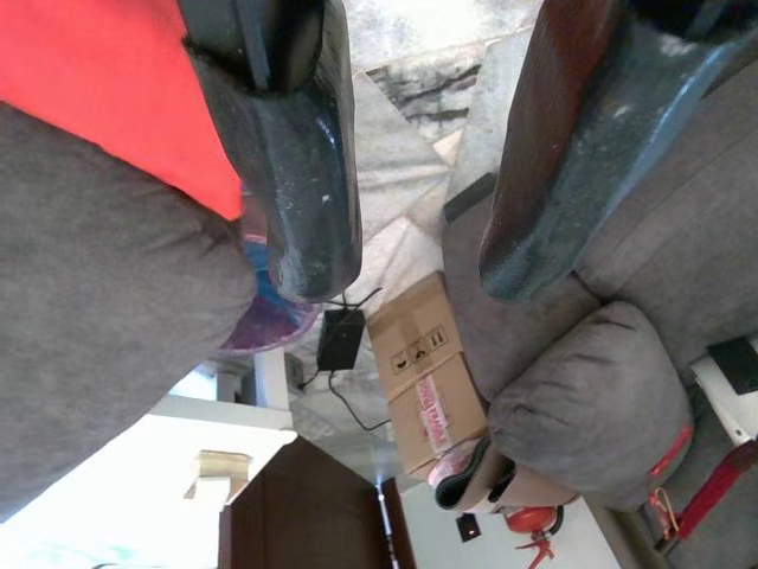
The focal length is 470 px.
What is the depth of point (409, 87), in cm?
82.6
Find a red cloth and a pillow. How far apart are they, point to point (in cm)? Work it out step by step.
Red cloth: pixel (98, 68), depth ≈ 27.1 cm
Pillow: pixel (593, 415), depth ≈ 64.6 cm
Offset across the image ≈ 55.3 cm
Depth offset = 64.6 - 27.1 = 37.5 cm
Distance = √(offset across the image² + depth offset²) = √(55.3² + 37.5²) = 66.8 cm
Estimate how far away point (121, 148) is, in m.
0.298
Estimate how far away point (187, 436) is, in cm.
84.2
